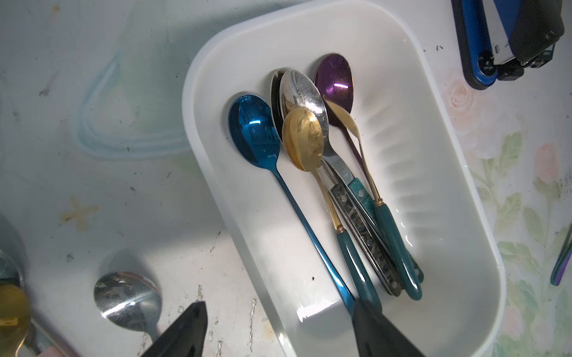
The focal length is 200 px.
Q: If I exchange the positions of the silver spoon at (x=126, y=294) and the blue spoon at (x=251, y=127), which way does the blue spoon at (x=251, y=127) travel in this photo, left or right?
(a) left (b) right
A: (a) left
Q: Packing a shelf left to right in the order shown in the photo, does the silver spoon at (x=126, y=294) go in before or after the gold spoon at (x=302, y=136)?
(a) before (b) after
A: (a) before
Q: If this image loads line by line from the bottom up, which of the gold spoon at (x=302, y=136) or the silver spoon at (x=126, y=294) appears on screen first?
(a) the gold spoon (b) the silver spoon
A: (b) the silver spoon
